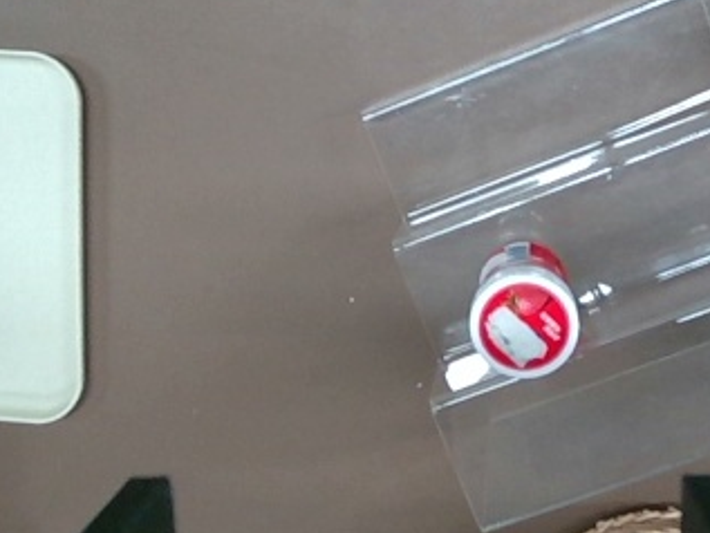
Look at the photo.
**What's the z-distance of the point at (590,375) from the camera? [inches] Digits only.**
22.3

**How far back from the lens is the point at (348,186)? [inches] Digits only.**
23.0

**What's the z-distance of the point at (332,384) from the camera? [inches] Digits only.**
24.3

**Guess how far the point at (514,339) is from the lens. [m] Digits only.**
0.397

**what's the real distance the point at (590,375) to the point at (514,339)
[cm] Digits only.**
19.1

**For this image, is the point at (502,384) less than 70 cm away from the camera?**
yes

